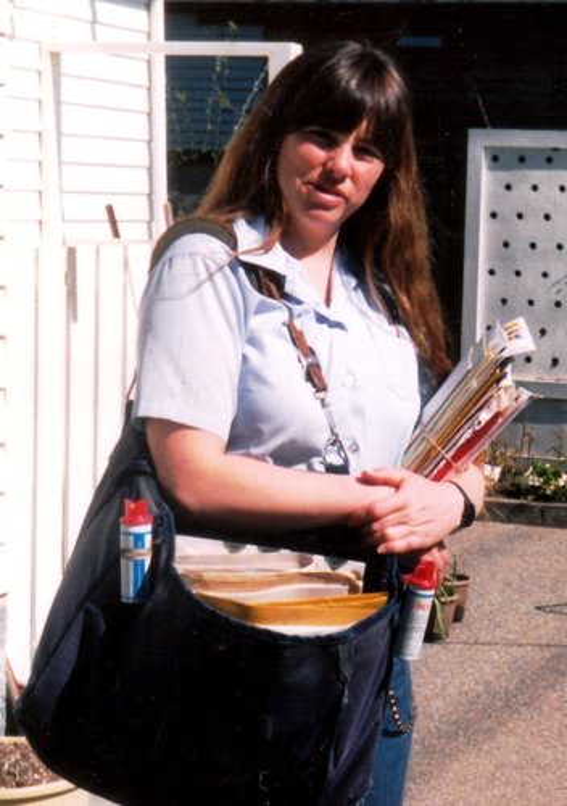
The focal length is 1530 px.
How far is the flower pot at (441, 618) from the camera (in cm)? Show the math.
Endpoints: (448, 594), (435, 643)
Real size ≈ 21.0 cm
Size in pixels = √((448 - 435)² + (643 - 594)²) = 51 px
Depth = focal length × real size / size in pixels = 1530 × 21.0 / 51 = 630.0 cm
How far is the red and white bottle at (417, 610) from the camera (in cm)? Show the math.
Endpoints: (425, 559), (409, 662)
Real size ≈ 15.3 cm
Size in pixels = √((425 - 409)² + (662 - 559)²) = 104 px
Depth = focal length × real size / size in pixels = 1530 × 15.3 / 104 = 225.1 cm
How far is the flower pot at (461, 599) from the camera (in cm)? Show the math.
Endpoints: (455, 574), (461, 622)
Real size ≈ 21.1 cm
Size in pixels = √((461 - 455)² + (622 - 574)²) = 48 px
Depth = focal length × real size / size in pixels = 1530 × 21.1 / 48 = 672.6 cm
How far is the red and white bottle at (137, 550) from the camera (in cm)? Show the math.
Endpoints: (135, 498), (135, 602)
Real size ≈ 13.7 cm
Size in pixels = 602 - 498 = 104 px
Depth = focal length × real size / size in pixels = 1530 × 13.7 / 104 = 201.5 cm
